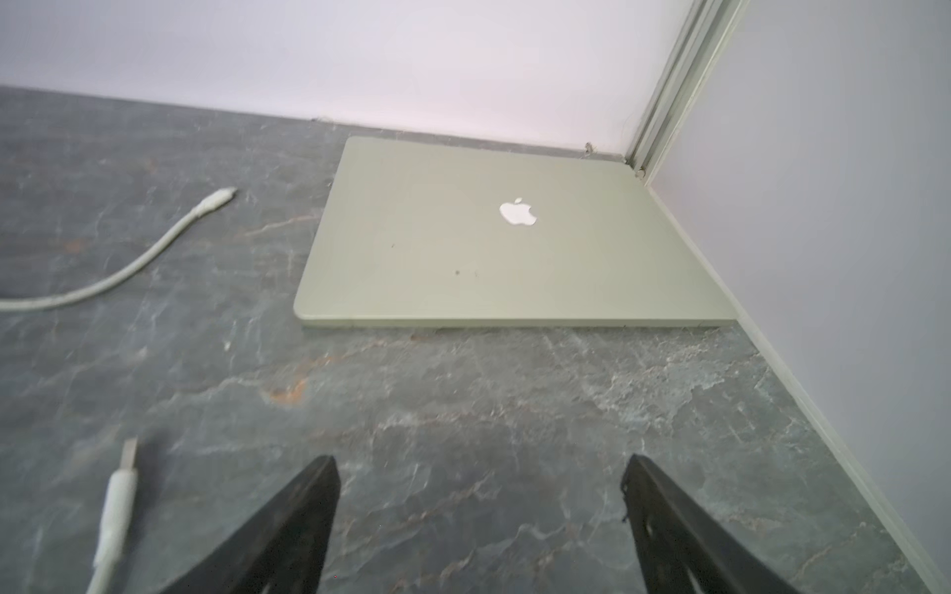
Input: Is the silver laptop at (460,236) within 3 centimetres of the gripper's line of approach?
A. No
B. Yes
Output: B. Yes
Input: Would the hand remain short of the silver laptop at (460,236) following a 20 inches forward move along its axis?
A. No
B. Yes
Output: A. No
